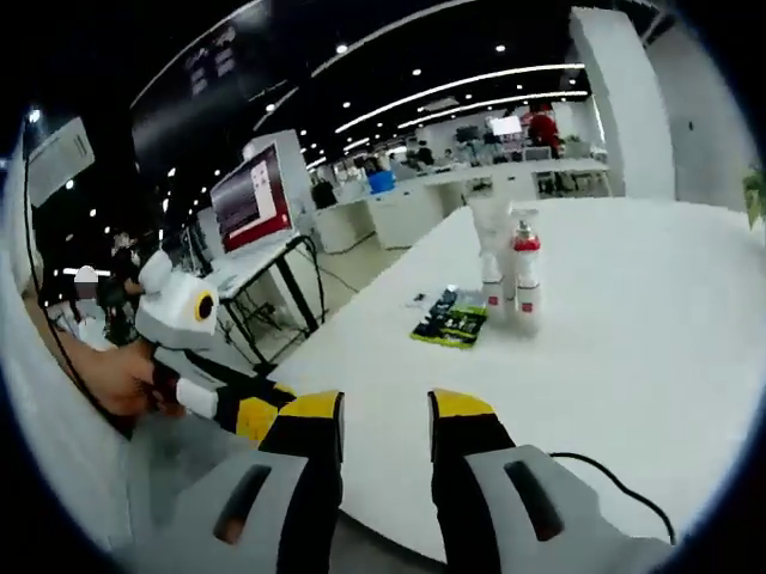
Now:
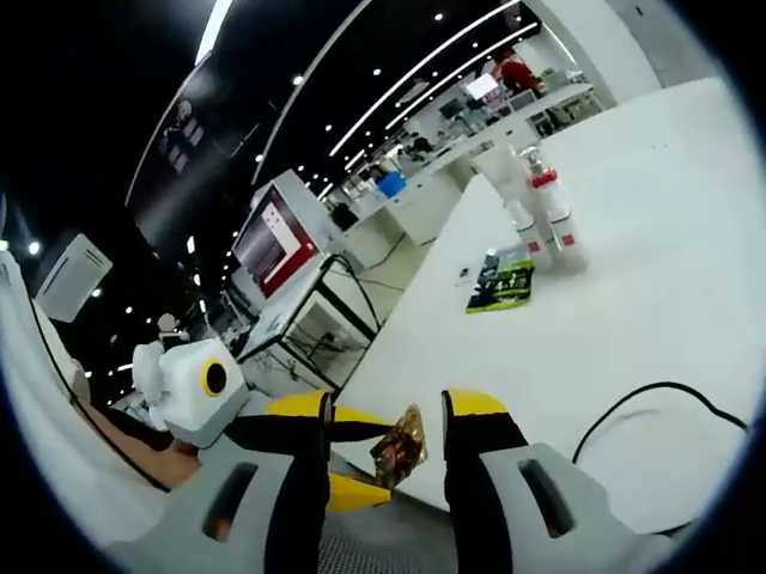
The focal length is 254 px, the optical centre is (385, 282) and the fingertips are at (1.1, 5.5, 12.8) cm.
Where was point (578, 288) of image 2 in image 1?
[522, 351]
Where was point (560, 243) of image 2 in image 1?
[519, 306]
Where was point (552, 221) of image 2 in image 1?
[519, 286]
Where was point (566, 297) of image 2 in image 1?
[508, 354]
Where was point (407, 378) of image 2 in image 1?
[336, 379]
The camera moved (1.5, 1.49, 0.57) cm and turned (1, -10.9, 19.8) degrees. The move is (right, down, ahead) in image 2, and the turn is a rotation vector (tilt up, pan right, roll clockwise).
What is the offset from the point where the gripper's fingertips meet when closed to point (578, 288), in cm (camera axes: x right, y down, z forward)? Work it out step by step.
Same point in image 1: (522, 351)
Lens distortion: too large to triangulate
Depth ≈ 24.4 cm
Right of the camera ≈ 23.6 cm
Down from the camera ≈ 0.7 cm
Offset = (right, down, depth) − fingertips = (23.6, 0.7, 24.4) − (1.1, 5.5, 12.8) = (22.5, -4.8, 11.6) cm
Would the fingertips close on that exact spot? no
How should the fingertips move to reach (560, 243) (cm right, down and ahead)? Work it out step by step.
Same point in image 1: (519, 306)
Lens distortion: too large to triangulate
Depth ≈ 25.7 cm
Right of the camera ≈ 21.7 cm
Down from the camera ≈ -4.9 cm
Offset = (right, down, depth) − fingertips = (21.7, -4.9, 25.7) − (1.1, 5.5, 12.8) = (20.6, -10.4, 12.9) cm
Would the fingertips close on that exact spot? no
